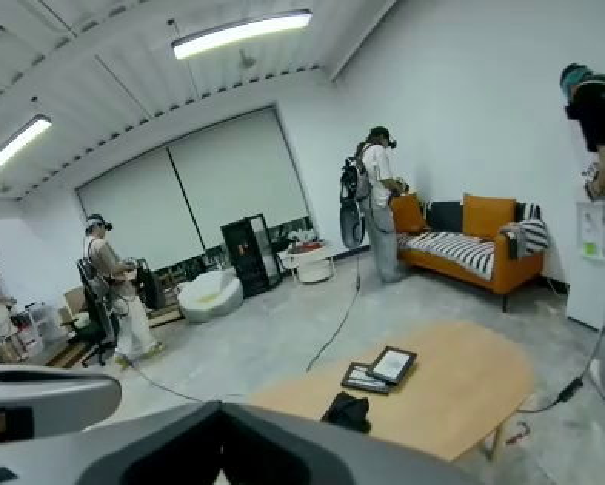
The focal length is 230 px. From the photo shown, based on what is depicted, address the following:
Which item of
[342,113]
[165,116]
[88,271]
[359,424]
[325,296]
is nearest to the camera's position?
[359,424]

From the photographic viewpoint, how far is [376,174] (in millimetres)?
2127

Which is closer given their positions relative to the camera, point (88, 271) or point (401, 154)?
point (88, 271)

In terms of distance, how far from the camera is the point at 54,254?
2.364 meters

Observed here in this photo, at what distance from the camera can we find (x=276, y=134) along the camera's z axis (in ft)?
11.146

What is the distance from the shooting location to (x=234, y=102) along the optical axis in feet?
9.968

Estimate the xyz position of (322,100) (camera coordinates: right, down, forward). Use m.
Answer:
(0.368, -2.036, 3.342)

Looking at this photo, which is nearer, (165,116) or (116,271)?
(116,271)

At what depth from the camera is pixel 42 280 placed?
2.272 meters

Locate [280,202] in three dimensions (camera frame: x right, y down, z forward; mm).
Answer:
(-301, -590, 3482)

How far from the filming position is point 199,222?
3183 mm

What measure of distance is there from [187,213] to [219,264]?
2.933 ft

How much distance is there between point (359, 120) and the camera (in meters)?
3.329

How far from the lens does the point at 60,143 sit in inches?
72.17

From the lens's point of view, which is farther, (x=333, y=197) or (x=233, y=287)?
(x=333, y=197)

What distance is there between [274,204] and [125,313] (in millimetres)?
2473

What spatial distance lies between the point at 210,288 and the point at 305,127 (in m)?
2.587

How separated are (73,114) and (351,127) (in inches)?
137.23

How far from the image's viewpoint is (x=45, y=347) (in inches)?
72.92

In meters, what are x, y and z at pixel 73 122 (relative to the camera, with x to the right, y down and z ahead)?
(-2.304, -1.504, 1.691)

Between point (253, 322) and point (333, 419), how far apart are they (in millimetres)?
1824

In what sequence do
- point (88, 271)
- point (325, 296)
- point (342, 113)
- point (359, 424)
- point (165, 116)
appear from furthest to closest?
1. point (342, 113)
2. point (165, 116)
3. point (325, 296)
4. point (88, 271)
5. point (359, 424)

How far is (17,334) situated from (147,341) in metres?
2.685
